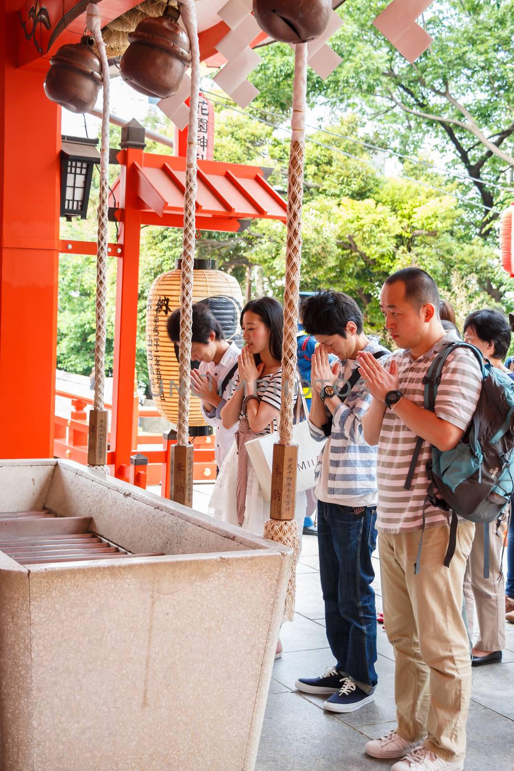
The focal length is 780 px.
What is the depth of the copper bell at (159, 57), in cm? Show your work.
Edges: (166, 5), (166, 98)
True span ~ 27.2 cm
Span in the image = 98 - 5 = 93 px
Distance = focal length * true span / span in the image = 780 * 27.2 / 93 = 228.1 cm
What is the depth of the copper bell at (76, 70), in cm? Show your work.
Edges: (83, 36), (83, 113)
True span ~ 27.2 cm
Span in the image = 113 - 36 = 77 px
Distance = focal length * true span / span in the image = 780 * 27.2 / 77 = 275.5 cm
